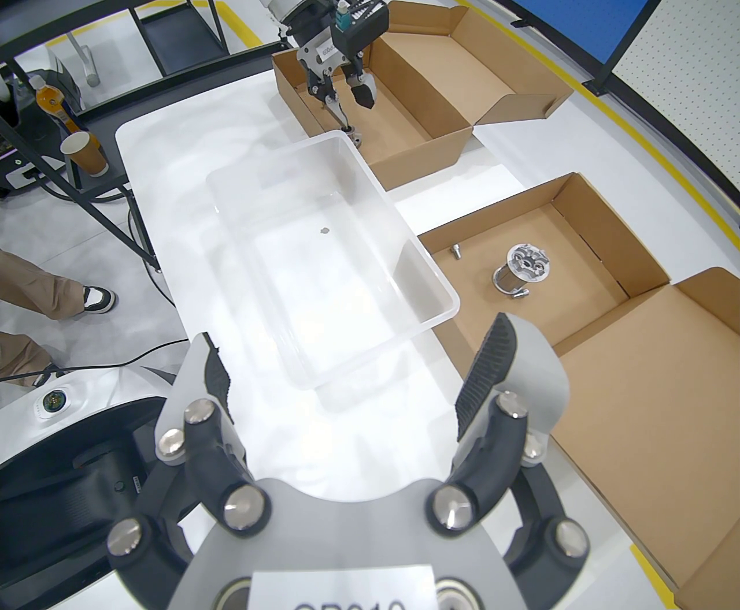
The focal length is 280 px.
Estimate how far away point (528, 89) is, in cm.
51.4
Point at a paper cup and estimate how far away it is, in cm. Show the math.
Position in the image: (85, 151)
Endpoints: (76, 165), (99, 143)
Size in the image = sqrt((99 - 76)^2 + (165 - 143)^2) = 32 px
True size: about 7.6 cm
Depth = focal length * true size / size in the image = 280 * 7.6 / 32 = 66.5 cm
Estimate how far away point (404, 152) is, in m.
0.41
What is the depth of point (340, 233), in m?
0.42
